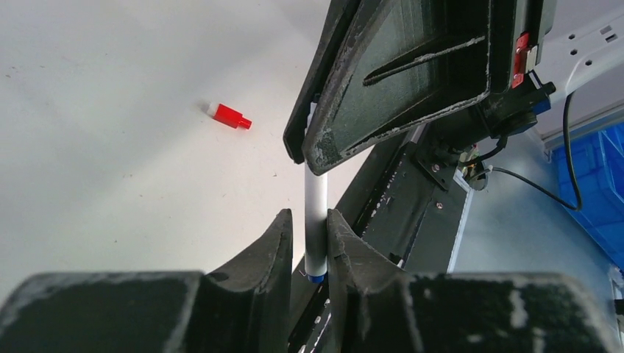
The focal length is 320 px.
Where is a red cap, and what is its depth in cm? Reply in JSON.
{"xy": [228, 117], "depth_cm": 29.6}
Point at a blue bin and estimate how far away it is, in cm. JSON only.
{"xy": [597, 148], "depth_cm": 62.0}
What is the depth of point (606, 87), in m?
0.605
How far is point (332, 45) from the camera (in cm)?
11.7
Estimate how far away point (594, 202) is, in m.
0.573
